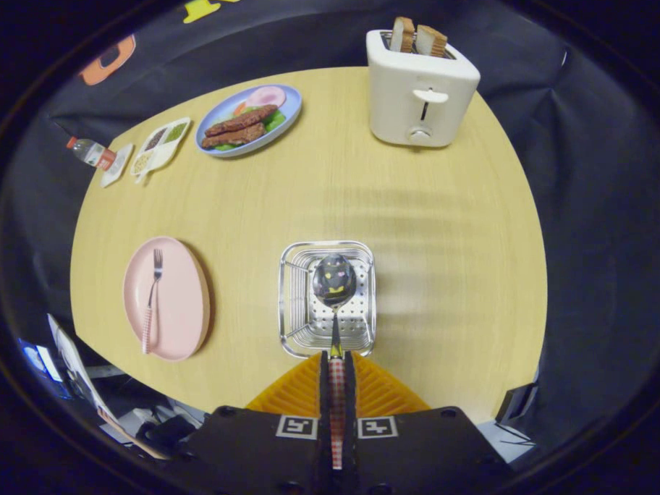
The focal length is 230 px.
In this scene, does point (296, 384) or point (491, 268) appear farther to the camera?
point (491, 268)

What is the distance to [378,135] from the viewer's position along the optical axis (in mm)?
298

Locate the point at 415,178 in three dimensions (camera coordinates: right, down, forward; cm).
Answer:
(11.8, -11.2, 29.9)

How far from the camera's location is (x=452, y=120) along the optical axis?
21.9 centimetres

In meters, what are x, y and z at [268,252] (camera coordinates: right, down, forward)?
(-0.083, 0.008, 0.304)

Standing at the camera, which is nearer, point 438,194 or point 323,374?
point 323,374

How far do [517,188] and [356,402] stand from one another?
1.301 ft

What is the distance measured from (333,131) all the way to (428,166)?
0.164 m

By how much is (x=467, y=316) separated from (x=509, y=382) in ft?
0.541

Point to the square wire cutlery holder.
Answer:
[354,325]

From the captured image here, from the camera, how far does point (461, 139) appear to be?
0.303 meters

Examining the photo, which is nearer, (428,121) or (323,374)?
(323,374)

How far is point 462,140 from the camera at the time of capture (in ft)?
0.992

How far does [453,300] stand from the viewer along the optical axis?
25.5 cm

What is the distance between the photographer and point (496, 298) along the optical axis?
244 millimetres

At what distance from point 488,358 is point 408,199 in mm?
278

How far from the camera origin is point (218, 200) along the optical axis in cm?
33.3

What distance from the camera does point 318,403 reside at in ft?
0.261
